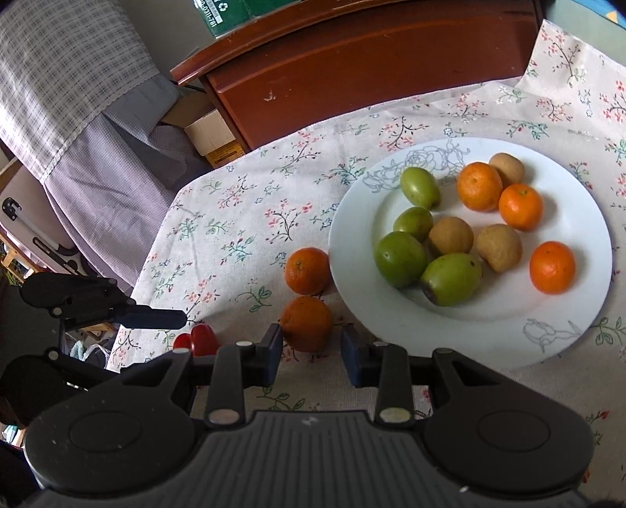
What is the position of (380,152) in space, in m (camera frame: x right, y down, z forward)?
(0.072, -0.111, 0.273)

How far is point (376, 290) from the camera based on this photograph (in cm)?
17.0

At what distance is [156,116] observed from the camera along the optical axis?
1.513 ft

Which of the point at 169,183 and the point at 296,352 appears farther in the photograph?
the point at 169,183

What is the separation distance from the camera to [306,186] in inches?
11.16

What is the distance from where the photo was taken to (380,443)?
48 mm

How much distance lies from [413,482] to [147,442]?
50 millimetres

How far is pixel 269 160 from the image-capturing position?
0.349 metres

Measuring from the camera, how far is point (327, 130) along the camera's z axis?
32.8cm

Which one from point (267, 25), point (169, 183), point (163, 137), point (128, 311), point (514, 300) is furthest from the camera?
point (169, 183)

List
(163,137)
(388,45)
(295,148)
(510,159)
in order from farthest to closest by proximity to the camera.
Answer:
(163,137) → (295,148) → (388,45) → (510,159)

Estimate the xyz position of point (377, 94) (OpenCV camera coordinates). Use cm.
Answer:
(8.3, -20.4, 30.5)

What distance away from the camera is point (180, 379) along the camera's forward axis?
0.070m

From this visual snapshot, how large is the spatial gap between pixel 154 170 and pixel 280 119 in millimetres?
297

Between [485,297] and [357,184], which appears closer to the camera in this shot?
[485,297]

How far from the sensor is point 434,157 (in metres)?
0.223

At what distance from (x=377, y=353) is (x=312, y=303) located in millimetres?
75

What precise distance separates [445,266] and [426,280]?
1.3 centimetres

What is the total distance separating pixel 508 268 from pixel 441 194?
8.8 cm

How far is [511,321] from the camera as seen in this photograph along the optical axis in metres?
0.125

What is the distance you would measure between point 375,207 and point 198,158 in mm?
450

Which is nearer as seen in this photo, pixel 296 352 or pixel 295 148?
pixel 296 352

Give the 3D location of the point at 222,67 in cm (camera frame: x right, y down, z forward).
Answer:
(-10.4, -23.4, 27.9)
